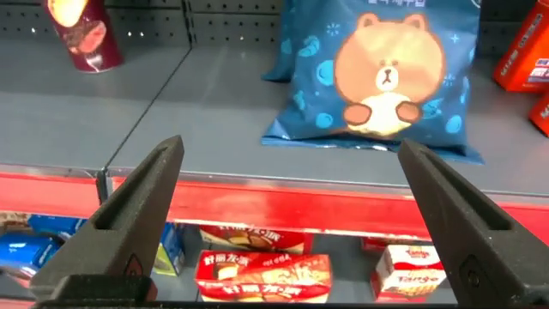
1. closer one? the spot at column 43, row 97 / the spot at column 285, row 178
The spot at column 285, row 178
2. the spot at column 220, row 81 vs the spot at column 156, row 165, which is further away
The spot at column 220, row 81
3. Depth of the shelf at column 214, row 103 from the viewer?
34.8 cm
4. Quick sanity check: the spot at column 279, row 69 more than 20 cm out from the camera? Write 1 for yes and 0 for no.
1
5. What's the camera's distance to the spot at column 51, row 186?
26.5 cm
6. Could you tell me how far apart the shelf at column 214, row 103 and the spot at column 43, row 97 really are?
22.5 cm
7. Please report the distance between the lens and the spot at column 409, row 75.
23.2 cm
